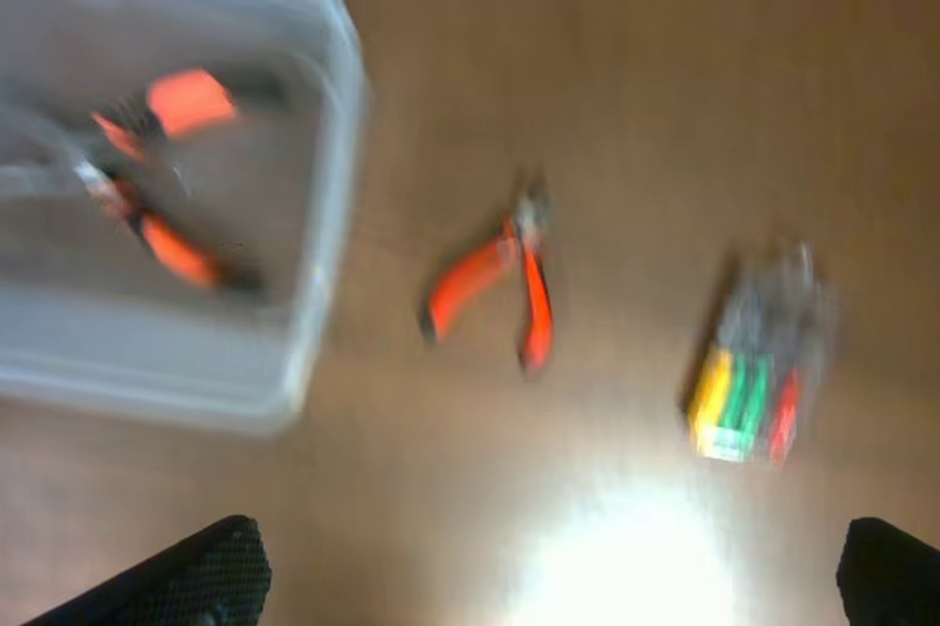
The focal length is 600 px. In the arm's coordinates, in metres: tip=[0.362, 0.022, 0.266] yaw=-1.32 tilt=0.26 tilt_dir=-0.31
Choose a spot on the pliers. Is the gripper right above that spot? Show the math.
Pliers: at (475, 273)
Where the gripper would land: (488, 293)
Error right in the picture ≈ -0.007 m
Error up in the picture ≈ 0.012 m
Picture right, in the arm's axes = (cos(yaw), sin(yaw)) = (cos(-1.32), sin(-1.32)) = (0.248, -0.969)
Picture up, in the arm's axes = (-sin(yaw), cos(yaw)) = (0.969, 0.248)
Move = error right × picture right + error up × picture up = -0.007 × (0.248, -0.969) + 0.012 × (0.969, 0.248) = (0.010, 0.010) m
Target = tip + move = (0.362, 0.022) + (0.010, 0.010) = (0.372, 0.032) m
Distance to move = √(0.010² + 0.010²) = 0.014 m
Lined up (within 0.02 m)? 0.014 < 0.02, so yes
